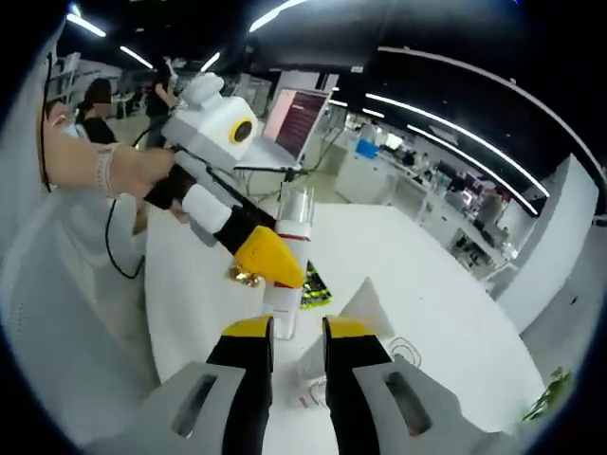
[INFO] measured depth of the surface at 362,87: 4.13 meters
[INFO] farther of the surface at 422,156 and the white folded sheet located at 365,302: the surface at 422,156
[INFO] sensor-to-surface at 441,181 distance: 4.17 meters
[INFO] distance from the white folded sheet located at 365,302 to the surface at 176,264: 0.33 meters
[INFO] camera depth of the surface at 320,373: 0.20 meters
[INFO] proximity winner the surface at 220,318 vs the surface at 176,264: the surface at 220,318
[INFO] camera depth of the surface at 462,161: 3.64 meters
